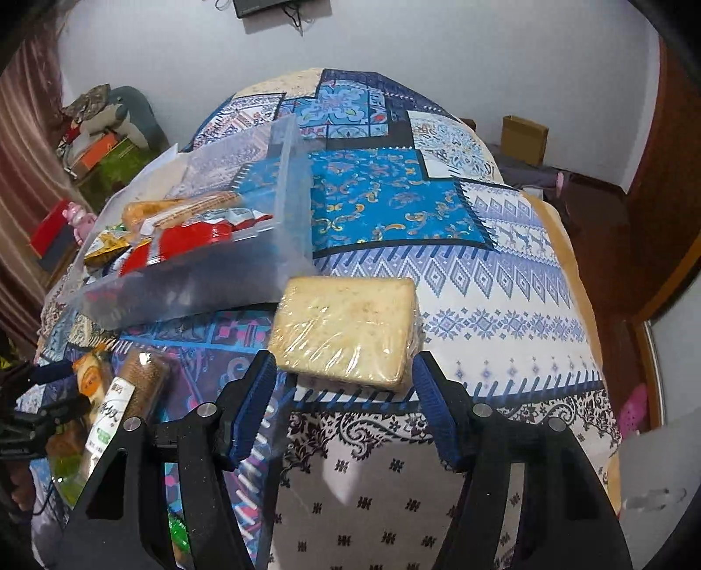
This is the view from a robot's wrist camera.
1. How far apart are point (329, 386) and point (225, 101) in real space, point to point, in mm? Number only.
681
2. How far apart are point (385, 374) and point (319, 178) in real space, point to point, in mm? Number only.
228
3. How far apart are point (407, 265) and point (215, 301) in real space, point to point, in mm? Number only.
139
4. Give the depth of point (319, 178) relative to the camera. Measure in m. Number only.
0.272
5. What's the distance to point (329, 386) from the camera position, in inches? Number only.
6.0
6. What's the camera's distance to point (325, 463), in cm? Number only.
11.8
